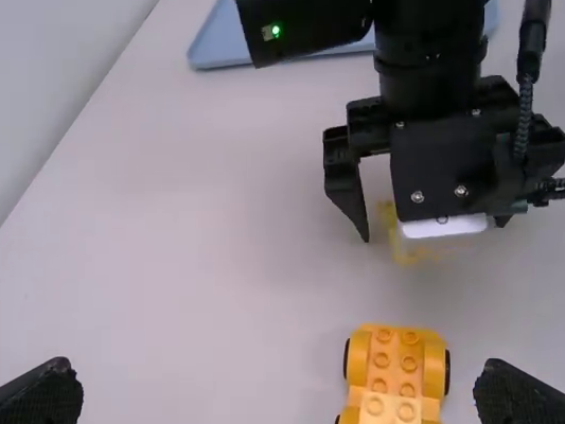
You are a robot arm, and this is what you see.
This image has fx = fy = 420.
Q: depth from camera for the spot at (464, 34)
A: 0.201 metres
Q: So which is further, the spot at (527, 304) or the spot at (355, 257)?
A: the spot at (355, 257)
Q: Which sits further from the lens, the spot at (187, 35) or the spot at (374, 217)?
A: the spot at (187, 35)
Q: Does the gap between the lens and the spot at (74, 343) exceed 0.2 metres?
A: yes
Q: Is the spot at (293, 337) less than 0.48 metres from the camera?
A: yes
